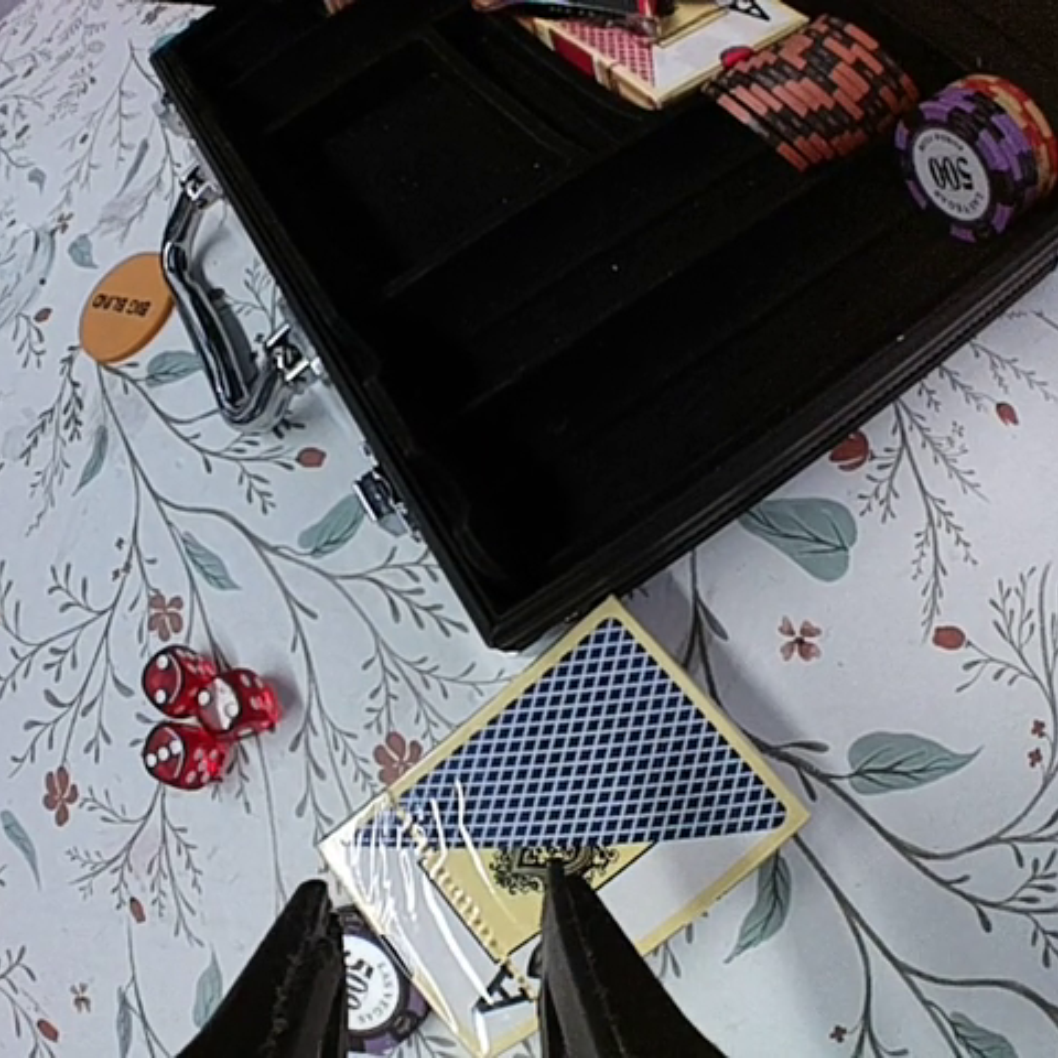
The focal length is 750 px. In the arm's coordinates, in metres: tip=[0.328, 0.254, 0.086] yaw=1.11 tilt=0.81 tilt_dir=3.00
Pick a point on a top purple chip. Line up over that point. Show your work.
Top purple chip: at (977, 150)
Where the gripper would land: (532, 856)
Gap right in the picture ≈ 0.129 m
Gap up in the picture ≈ 0.145 m
Picture right, in the arm's axes = (cos(yaw), sin(yaw)) = (cos(1.11), sin(1.11)) = (0.445, 0.896)
Picture up, in the arm's axes = (-sin(yaw), cos(yaw)) = (-0.896, 0.445)
Move = gap right · picture right + gap up · picture up = 0.129 · (0.445, 0.896) + 0.145 · (-0.896, 0.445) = (-0.073, 0.180) m
Target = tip + move = (0.328, 0.254) + (-0.073, 0.180) = (0.255, 0.434) m
Distance to move = √((-0.073)² + 0.180²) = 0.194 m
Already lined up (within 0.02 m)? 0.194 ≥ 0.02, so no
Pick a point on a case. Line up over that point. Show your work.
Case: at (605, 329)
Where the gripper would land: (532, 856)
Gap right in the picture ≈ 0.026 m
Gap up in the picture ≈ 0.119 m
Picture right, in the arm's axes = (cos(yaw), sin(yaw)) = (cos(1.11), sin(1.11)) = (0.445, 0.896)
Picture up, in the arm's axes = (-sin(yaw), cos(yaw)) = (-0.896, 0.445)
Move = gap right · picture right + gap up · picture up = 0.026 · (0.445, 0.896) + 0.119 · (-0.896, 0.445) = (-0.095, 0.076) m
Target = tip + move = (0.328, 0.254) + (-0.095, 0.076) = (0.233, 0.330) m
Distance to move = √((-0.095)² + 0.076²) = 0.122 m
Already lined up (within 0.02 m)? 0.122 ≥ 0.02, so no
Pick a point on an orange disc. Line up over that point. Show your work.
Orange disc: at (126, 311)
Where the gripper would land: (532, 856)
Gap right in the picture ≈ -0.147 m
Gap up in the picture ≈ 0.184 m
Picture right, in the arm's axes = (cos(yaw), sin(yaw)) = (cos(1.11), sin(1.11)) = (0.445, 0.896)
Picture up, in the arm's axes = (-sin(yaw), cos(yaw)) = (-0.896, 0.445)
Move = gap right · picture right + gap up · picture up = -0.147 · (0.445, 0.896) + 0.184 · (-0.896, 0.445) = (-0.230, -0.050) m
Target = tip + move = (0.328, 0.254) + (-0.230, -0.050) = (0.098, 0.204) m
Distance to move = √((-0.230)² + (-0.050)²) = 0.235 m
Already lined up (within 0.02 m)? 0.235 ≥ 0.02, so no
